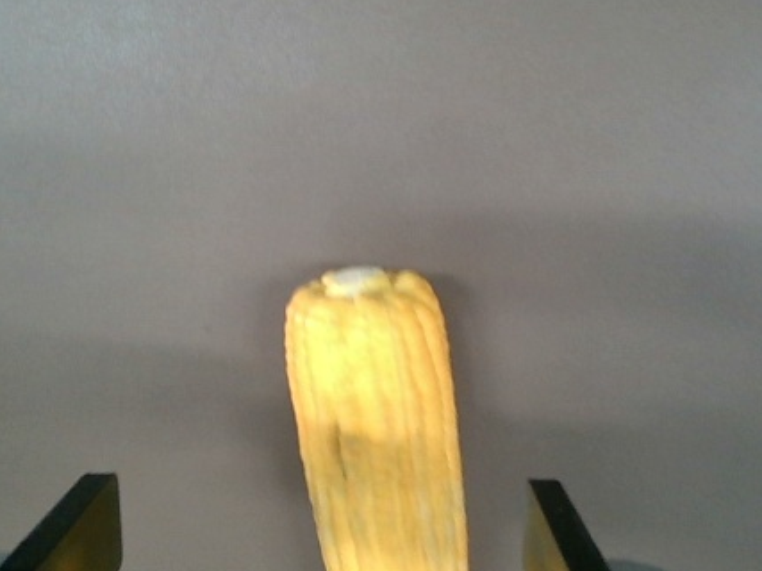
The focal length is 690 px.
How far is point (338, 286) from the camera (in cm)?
21.4
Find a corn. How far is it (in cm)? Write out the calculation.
Position in the image: (366, 343)
Edges: (307, 480), (459, 462)
Size in the image = √((459 - 307)² + (480 - 462)²) = 153 px
Real size ≈ 4.8 cm
Depth = focal length · real size / size in the image = 690 · 4.8 / 153 = 21.6 cm
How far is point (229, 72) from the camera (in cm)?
23.5
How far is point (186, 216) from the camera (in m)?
0.24
